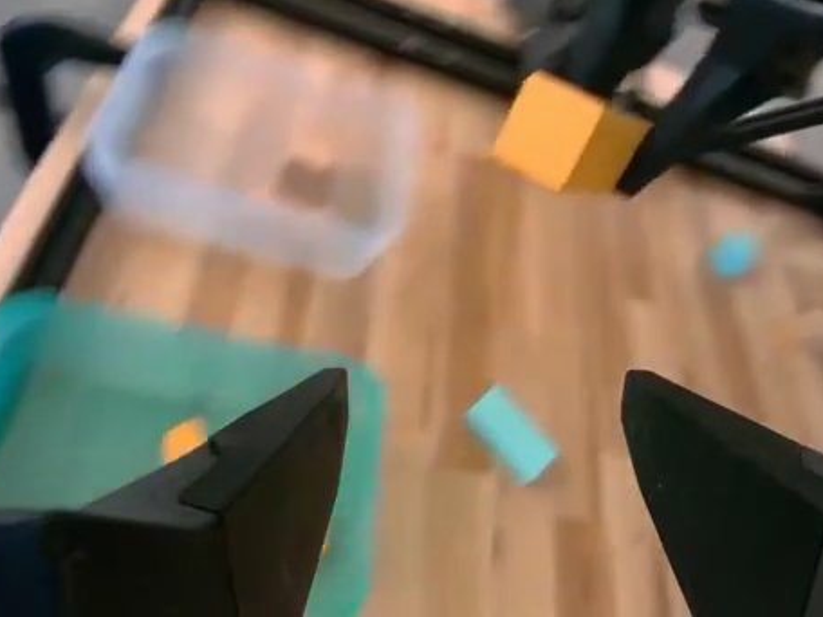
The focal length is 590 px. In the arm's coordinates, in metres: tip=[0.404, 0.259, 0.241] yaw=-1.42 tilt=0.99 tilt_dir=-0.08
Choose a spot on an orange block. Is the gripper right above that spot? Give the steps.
Orange block: pixel (569, 139)
Going straight down, the gripper lands at: (303, 587)
Error right in the image ≈ 0.044 m
Error up in the image ≈ 0.116 m
Image right, in the arm's axes = (cos(yaw), sin(yaw)) = (cos(-1.42), sin(-1.42)) = (0.150, -0.989)
Image up, in the arm's axes = (-sin(yaw), cos(yaw)) = (0.989, 0.150)
Move = error right × image right + error up × image up = 0.044 × (0.150, -0.989) + 0.116 × (0.989, 0.150) = (0.121, -0.026) m
New position = tip + move = (0.404, 0.259) + (0.121, -0.026) = (0.525, 0.233) m
Distance to move = √(0.121² + (-0.026)²) = 0.124 m
Lined up (within 0.02 m)? 0.124 ≥ 0.02, so no
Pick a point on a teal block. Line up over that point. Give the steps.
Teal block: pixel (504, 426)
Going straight down, the gripper lands at: (303, 587)
Error right in the image ≈ 0.116 m
Error up in the image ≈ 0.101 m
Image right, in the arm's axes = (cos(yaw), sin(yaw)) = (cos(-1.42), sin(-1.42)) = (0.150, -0.989)
Image up, in the arm's axes = (-sin(yaw), cos(yaw)) = (0.989, 0.150)
Move = error right × image right + error up × image up = 0.116 × (0.150, -0.989) + 0.101 × (0.989, 0.150) = (0.117, -0.100) m
New position = tip + move = (0.404, 0.259) + (0.117, -0.100) = (0.521, 0.159) m
Distance to move = √(0.117² + (-0.100)²) = 0.154 m
Already lined up (within 0.02 m)? 0.154 ≥ 0.02, so no
